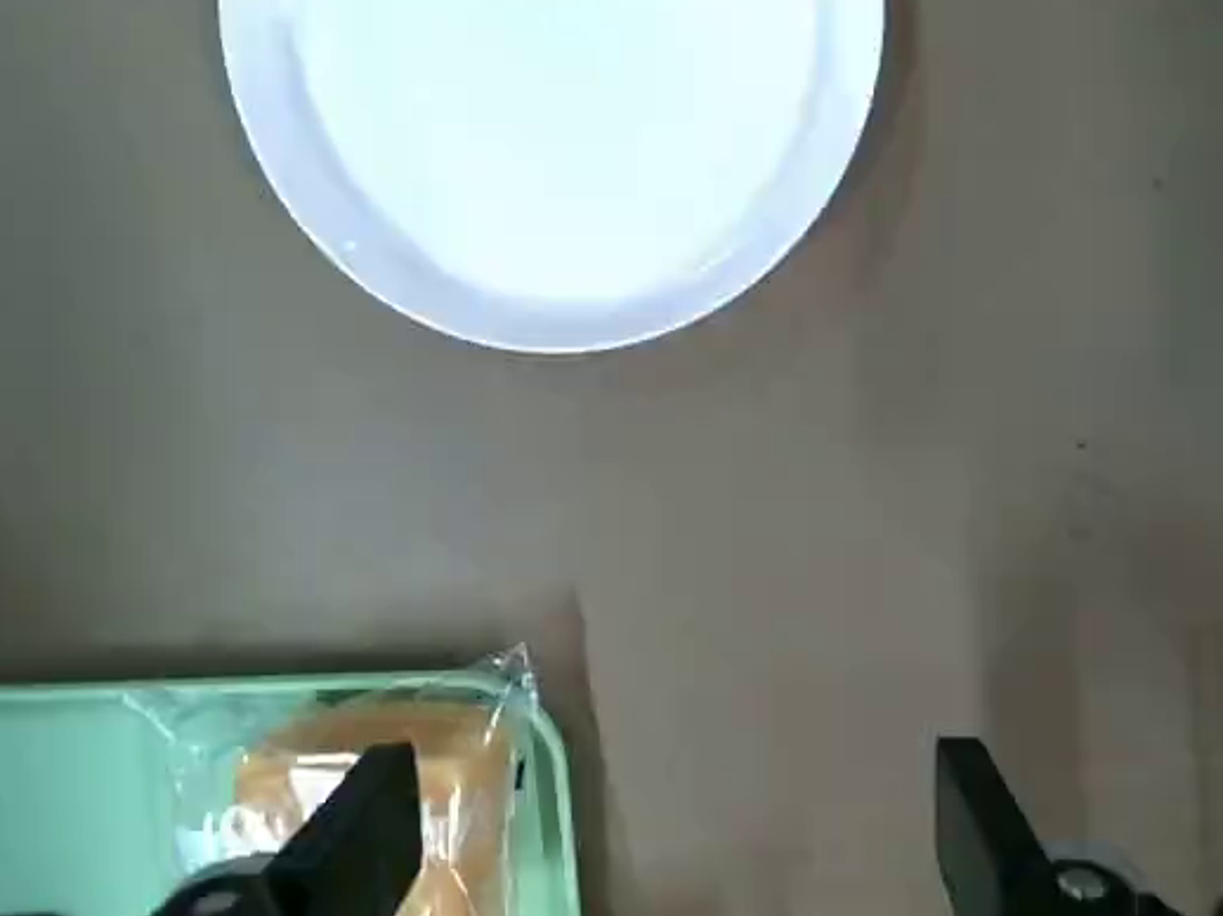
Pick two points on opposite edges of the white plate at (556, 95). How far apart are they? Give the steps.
Actual span ≈ 18.3 cm
Edge pixels: (237, 105), (870, 105)
Span in the image = 870 - 237 = 633 px
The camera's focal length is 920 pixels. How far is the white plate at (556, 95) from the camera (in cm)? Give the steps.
Depth = focal length * actual span / span in the image = 920 * 18.3 / 633 = 26.6 cm
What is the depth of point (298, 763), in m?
0.268
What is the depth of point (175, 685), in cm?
29.9
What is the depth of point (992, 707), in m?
0.299
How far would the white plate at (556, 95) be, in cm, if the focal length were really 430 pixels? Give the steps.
Depth = focal length * actual span / span in the image = 430 * 18.3 / 633 = 12.4 cm
